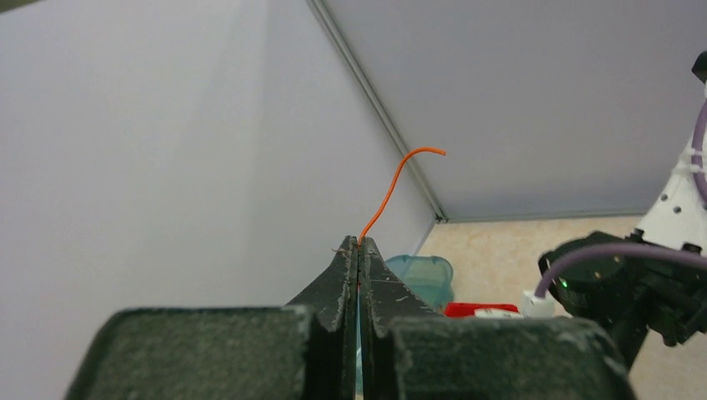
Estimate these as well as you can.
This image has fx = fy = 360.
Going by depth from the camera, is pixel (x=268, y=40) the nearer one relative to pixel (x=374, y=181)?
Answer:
Yep.
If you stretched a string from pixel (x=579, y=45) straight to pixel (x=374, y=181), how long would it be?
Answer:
58.1 cm.
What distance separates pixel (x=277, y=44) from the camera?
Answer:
86.5 cm.
